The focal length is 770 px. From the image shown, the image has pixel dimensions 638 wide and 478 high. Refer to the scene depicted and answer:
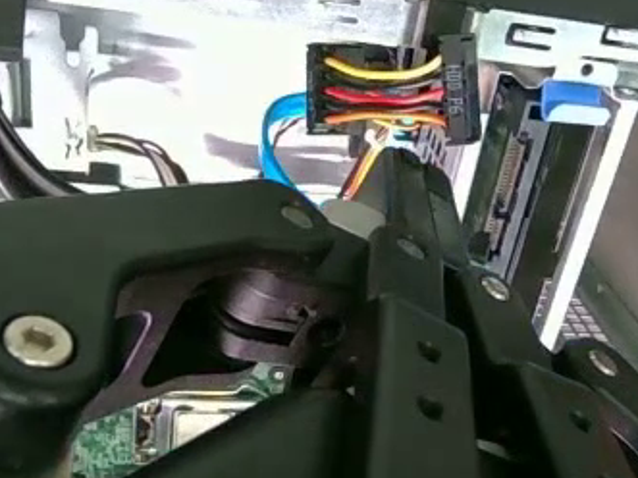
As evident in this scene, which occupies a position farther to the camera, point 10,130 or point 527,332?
point 10,130

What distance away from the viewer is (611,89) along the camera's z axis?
0.20m

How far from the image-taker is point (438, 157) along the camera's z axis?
24.5 centimetres

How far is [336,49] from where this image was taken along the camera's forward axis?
7.89 inches

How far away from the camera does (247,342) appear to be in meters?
0.11

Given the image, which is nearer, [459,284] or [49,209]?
[49,209]

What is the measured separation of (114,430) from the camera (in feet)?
1.37

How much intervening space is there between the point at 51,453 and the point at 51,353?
0.01 m

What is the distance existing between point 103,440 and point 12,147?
0.812ft

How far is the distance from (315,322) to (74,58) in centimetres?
19.9

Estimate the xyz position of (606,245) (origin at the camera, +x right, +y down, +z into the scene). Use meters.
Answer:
(0.125, 0.003, 0.326)

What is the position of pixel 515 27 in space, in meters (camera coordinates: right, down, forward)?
(0.045, -0.049, 0.174)

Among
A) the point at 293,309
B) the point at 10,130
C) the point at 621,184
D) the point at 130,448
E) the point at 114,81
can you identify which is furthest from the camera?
the point at 130,448

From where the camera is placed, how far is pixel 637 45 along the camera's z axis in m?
0.18

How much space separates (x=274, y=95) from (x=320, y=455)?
0.28 metres

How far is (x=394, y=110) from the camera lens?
182 millimetres

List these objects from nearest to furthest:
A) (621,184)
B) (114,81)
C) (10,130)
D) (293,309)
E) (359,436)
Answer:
(359,436) → (293,309) → (10,130) → (621,184) → (114,81)

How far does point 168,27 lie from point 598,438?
0.930ft

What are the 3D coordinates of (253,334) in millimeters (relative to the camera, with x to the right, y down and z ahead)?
(-10, 14, 115)

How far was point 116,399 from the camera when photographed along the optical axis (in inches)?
3.86

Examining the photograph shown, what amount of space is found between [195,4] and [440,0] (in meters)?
0.05

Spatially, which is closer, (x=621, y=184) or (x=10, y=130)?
(x=10, y=130)

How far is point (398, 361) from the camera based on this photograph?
8.8 cm
